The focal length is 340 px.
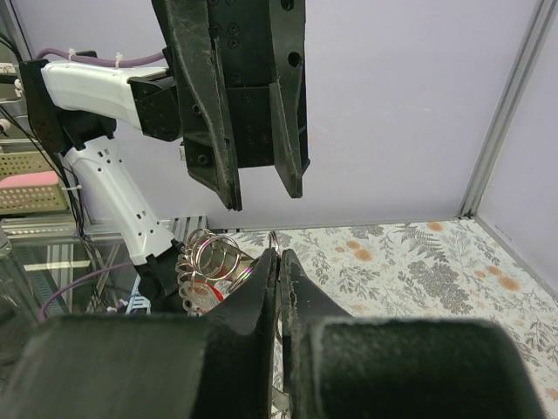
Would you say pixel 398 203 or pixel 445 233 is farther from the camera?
pixel 398 203

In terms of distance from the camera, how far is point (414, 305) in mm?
655

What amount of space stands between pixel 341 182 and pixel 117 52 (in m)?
0.569

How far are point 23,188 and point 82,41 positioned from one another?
0.438 metres

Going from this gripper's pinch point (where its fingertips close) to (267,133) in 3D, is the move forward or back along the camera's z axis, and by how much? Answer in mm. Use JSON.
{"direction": "forward", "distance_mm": 67}

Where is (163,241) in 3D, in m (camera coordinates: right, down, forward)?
(-0.186, 0.044, 0.536)

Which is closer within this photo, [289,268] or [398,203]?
[289,268]

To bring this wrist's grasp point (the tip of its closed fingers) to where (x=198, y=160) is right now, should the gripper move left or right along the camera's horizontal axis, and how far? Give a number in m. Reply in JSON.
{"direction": "left", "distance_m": 0.050}

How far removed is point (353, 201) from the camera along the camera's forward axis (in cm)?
91.6

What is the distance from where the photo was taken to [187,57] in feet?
0.565

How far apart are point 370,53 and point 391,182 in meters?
0.329

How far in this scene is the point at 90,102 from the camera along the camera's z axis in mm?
393

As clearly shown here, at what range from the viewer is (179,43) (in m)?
0.173

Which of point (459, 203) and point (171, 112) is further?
point (459, 203)

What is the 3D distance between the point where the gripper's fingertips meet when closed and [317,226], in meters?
0.754

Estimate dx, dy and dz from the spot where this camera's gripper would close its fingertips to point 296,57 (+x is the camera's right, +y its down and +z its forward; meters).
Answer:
(0.008, -0.104, 0.038)

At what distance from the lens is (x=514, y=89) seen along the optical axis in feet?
2.501

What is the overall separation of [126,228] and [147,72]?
251mm

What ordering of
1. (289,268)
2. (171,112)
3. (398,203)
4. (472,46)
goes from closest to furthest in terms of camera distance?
1. (289,268)
2. (171,112)
3. (472,46)
4. (398,203)

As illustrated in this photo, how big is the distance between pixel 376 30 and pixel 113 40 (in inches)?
20.16

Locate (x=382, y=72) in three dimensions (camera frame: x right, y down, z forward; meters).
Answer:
(0.216, -0.304, 0.731)

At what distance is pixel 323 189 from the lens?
0.884 m

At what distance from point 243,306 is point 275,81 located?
5.25 inches

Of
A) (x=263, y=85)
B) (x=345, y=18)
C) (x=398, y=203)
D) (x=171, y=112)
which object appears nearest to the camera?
(x=263, y=85)

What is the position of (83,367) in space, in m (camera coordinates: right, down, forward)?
(-0.018, 0.014, 0.031)

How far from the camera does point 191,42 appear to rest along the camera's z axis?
0.173 meters

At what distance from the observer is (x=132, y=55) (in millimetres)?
656
